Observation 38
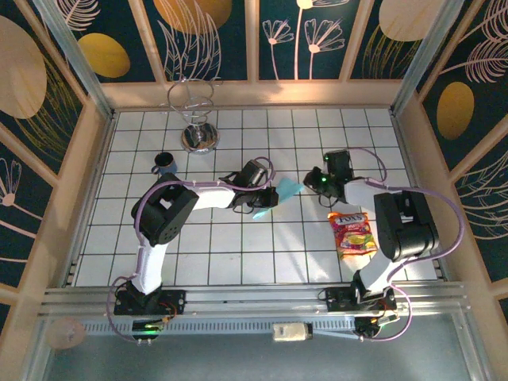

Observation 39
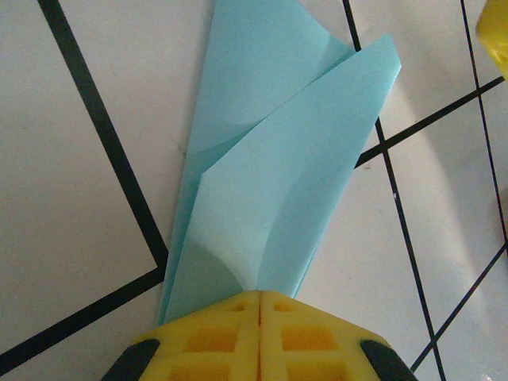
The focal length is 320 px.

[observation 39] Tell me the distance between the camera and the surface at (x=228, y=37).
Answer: 0.091 meters
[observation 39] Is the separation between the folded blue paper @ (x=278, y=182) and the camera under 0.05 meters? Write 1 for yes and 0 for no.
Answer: 0
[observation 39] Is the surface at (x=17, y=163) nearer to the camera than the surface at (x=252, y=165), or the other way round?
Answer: the surface at (x=17, y=163)
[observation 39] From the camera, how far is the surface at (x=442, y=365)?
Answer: 0.157 meters
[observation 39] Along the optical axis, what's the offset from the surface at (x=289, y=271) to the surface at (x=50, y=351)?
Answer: -0.035 meters
